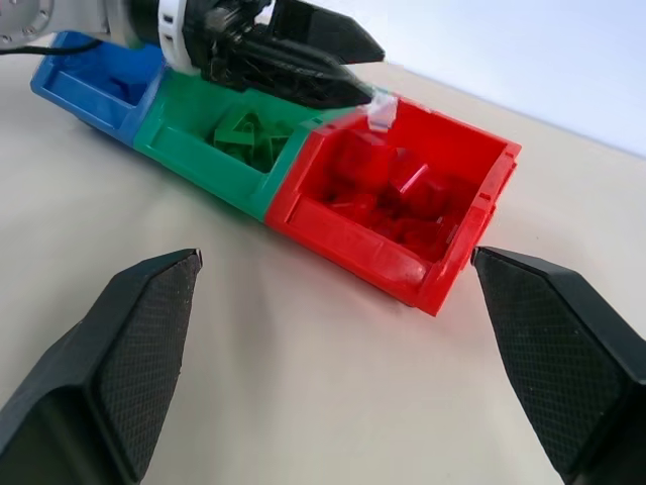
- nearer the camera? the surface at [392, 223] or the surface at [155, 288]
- the surface at [155, 288]
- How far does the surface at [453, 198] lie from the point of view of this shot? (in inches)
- 11.9 in
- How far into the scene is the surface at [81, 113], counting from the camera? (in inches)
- 11.7 in
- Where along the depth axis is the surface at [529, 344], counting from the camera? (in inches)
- 3.0 in
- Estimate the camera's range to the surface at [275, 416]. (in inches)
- 7.2 in
